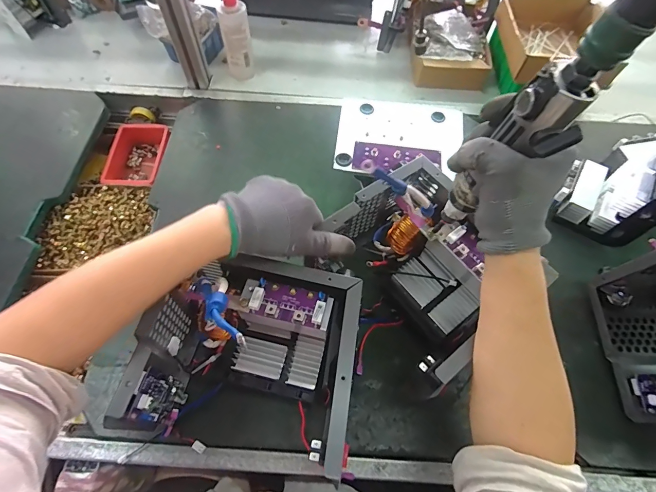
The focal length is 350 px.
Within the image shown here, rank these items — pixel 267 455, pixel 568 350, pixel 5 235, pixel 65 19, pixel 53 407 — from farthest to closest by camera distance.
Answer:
pixel 65 19, pixel 5 235, pixel 568 350, pixel 267 455, pixel 53 407

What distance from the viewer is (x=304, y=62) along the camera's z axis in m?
0.779

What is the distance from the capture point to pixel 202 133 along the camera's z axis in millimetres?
659

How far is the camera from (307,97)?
0.718m

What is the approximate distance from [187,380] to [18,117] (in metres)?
0.598

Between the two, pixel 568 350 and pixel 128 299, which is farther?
pixel 568 350

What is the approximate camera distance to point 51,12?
803 millimetres

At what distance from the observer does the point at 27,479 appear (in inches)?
9.36

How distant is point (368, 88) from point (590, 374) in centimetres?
63.5

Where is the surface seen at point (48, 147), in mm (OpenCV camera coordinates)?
(-493, -174, 628)

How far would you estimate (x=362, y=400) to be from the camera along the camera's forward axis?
0.453m

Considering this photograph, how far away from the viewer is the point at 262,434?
1.415ft

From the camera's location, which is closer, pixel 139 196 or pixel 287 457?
pixel 287 457

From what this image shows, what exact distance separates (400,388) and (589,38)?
0.397 m

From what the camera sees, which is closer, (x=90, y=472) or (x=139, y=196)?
(x=90, y=472)

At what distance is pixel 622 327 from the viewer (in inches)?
19.23

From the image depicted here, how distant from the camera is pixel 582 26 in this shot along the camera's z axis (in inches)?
27.65

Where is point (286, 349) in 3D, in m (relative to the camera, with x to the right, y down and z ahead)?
(-0.051, 0.126, 0.430)

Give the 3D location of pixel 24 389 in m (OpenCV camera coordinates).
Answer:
(-0.224, 0.106, 0.261)

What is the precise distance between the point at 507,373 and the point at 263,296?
241 millimetres

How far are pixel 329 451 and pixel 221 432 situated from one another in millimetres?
195

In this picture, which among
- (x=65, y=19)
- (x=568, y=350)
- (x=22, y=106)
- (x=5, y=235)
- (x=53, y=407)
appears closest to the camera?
(x=53, y=407)

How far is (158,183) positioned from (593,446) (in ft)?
2.424
